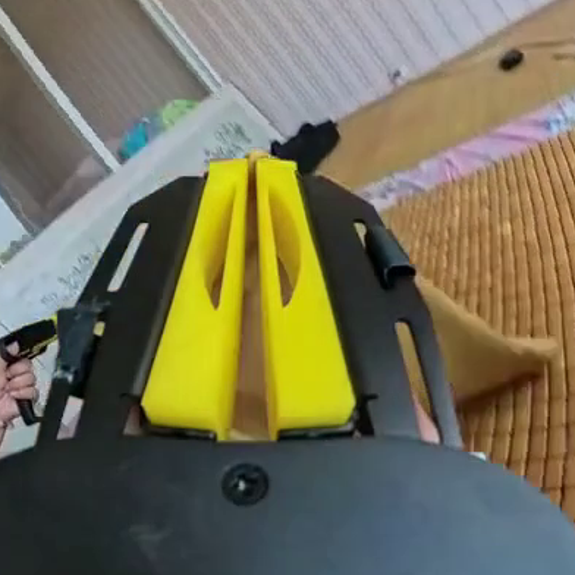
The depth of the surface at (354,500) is 0.05 m.
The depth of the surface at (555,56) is 0.96 m.
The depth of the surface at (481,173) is 0.88 m.
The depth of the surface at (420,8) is 1.46 m.
